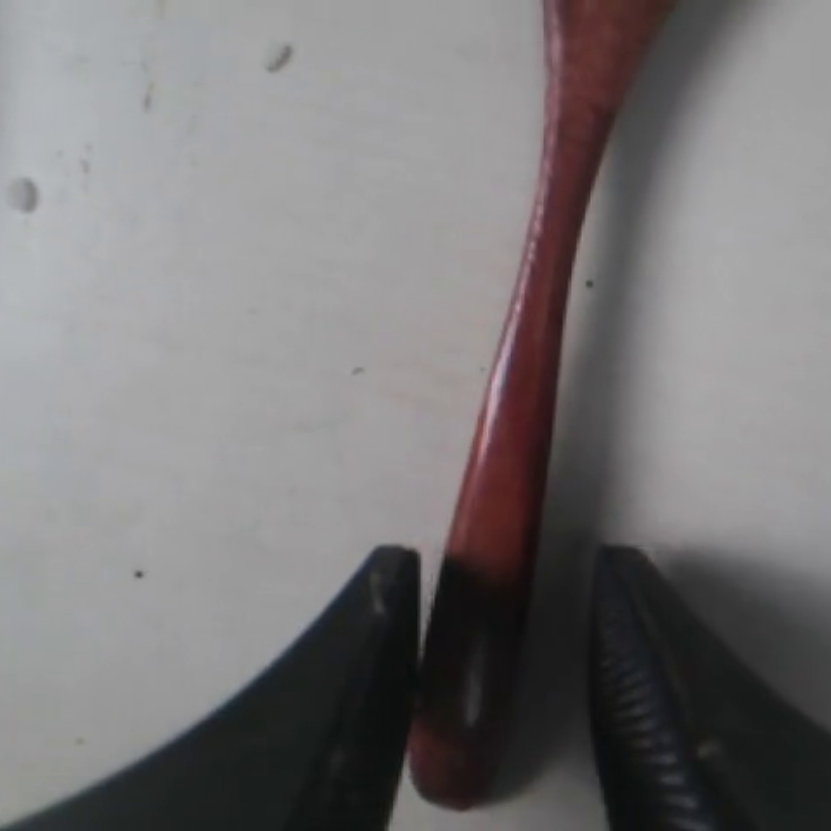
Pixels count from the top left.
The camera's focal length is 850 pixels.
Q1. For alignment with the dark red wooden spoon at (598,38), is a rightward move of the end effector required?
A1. yes

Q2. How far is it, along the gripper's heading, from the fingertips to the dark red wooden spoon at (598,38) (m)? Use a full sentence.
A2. The forward offset of the dark red wooden spoon at (598,38) from the gripper's fingertips along the gripper's axis is 0.021m.

